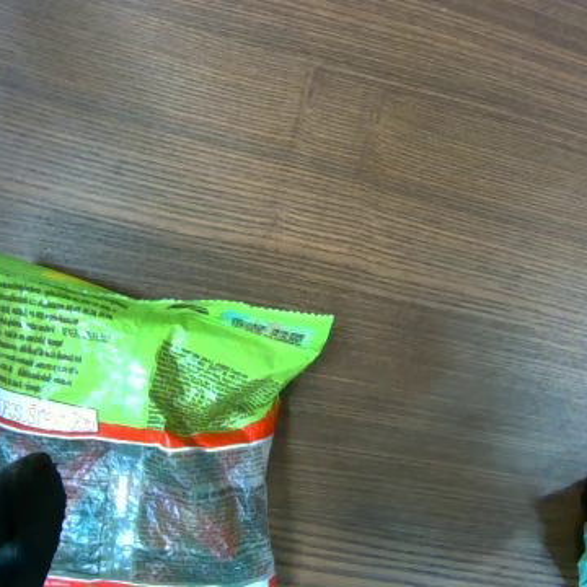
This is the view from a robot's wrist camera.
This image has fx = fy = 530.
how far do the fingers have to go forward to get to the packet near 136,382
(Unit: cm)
10.3 cm
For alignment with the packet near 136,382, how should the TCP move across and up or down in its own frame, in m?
left: 0.076 m, down: 0.052 m
